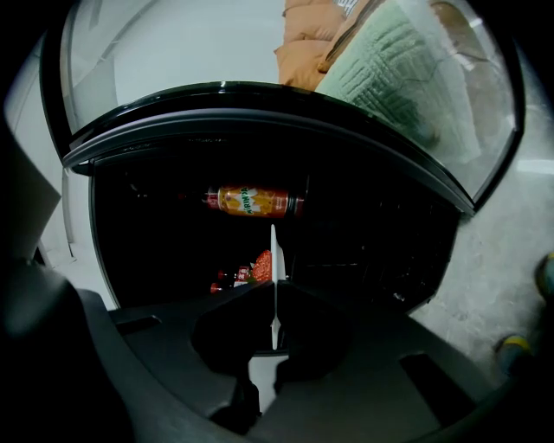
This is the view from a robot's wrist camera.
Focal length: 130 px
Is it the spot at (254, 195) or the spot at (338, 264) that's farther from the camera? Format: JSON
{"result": "spot at (338, 264)"}
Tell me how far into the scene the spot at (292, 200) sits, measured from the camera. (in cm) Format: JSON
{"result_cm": 20.6}
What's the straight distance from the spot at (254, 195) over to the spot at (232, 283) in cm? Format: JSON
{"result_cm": 23.6}
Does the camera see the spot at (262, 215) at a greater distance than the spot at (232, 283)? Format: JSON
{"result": false}
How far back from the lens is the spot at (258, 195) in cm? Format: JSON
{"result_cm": 19.7}
